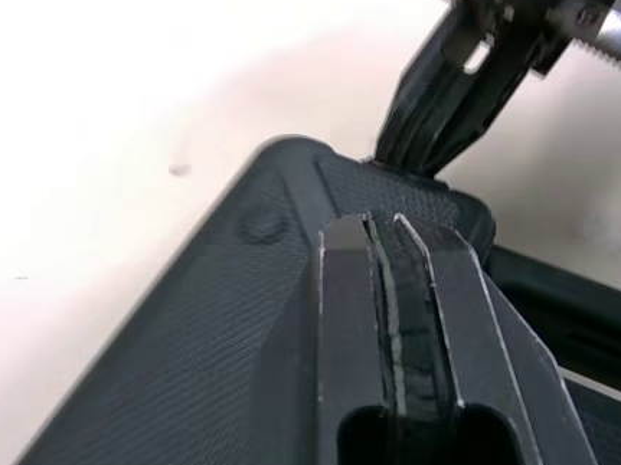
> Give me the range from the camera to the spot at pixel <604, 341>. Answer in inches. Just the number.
5.4
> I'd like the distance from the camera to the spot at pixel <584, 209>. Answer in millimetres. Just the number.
205
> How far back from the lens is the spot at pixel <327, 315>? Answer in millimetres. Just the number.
63
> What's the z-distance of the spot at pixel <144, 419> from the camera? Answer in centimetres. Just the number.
12.1
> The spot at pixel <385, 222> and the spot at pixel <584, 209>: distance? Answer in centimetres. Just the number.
15.4
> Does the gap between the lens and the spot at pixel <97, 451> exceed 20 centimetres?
No.
